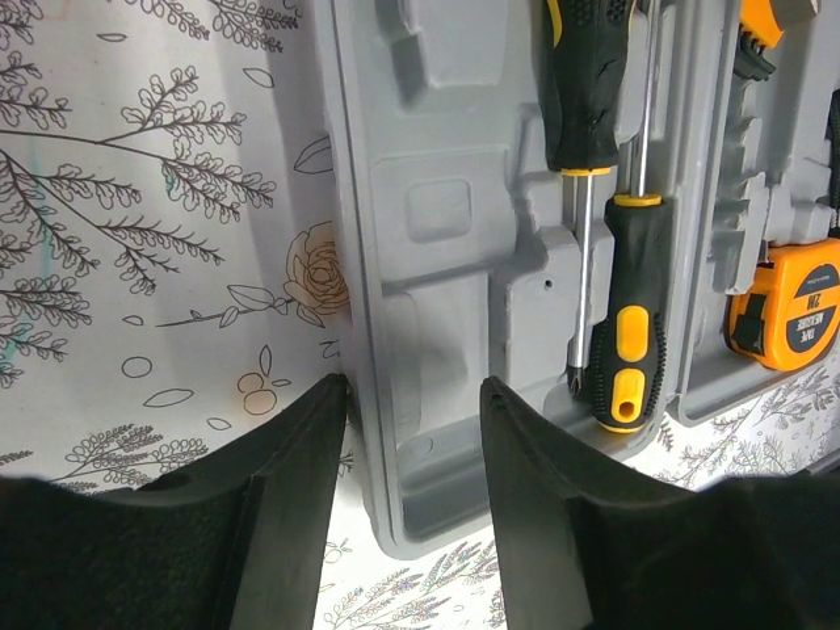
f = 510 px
the grey tool case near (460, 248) offset from the jaw tips along pointing direction: 0.028 meters
fingers to the black-and-yellow screwdriver near (628, 341) forward along the gripper's axis: 0.021 meters
left/right shift for the grey tool case: right by 0.014 meters
